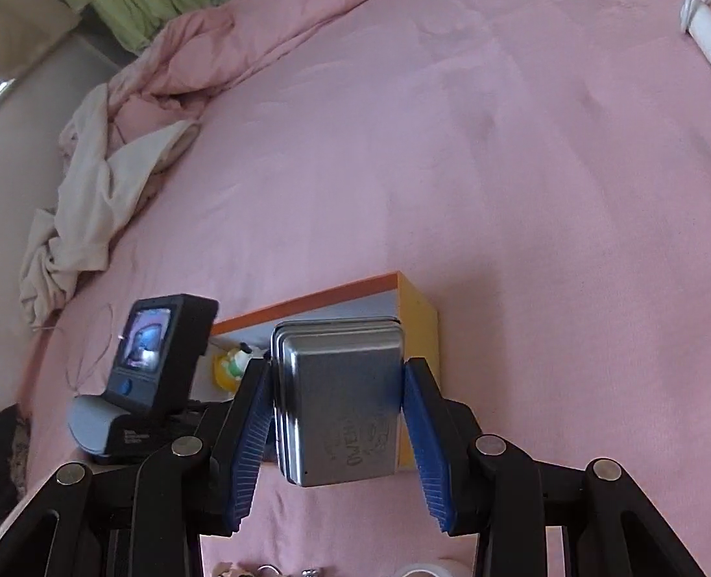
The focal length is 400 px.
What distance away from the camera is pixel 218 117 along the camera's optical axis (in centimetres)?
87.4

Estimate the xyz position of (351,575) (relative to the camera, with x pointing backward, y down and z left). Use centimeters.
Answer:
(-23.9, 21.2, 0.0)

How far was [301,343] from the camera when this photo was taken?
115 millimetres

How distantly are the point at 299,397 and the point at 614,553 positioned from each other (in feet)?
0.305

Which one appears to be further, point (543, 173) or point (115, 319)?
point (115, 319)

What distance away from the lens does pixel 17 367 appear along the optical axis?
2.534ft

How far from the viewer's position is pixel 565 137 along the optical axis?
30.0cm

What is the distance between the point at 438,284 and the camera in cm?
31.9

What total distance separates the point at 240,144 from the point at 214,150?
0.369ft

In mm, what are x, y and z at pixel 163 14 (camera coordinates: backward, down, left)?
(-1012, -934, 650)

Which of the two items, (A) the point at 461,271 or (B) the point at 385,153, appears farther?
(B) the point at 385,153

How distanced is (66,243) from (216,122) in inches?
19.28

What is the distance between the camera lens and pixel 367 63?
563 millimetres

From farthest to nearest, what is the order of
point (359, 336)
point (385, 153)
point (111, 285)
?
point (111, 285), point (385, 153), point (359, 336)

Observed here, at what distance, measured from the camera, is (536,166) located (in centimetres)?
30.8

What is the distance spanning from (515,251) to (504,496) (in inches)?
9.98

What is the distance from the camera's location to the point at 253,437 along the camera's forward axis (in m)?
0.093

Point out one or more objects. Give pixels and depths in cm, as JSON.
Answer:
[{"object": "box", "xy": [311, 303], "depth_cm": 30.9}, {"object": "grey metal tin", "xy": [337, 410], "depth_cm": 11.7}]
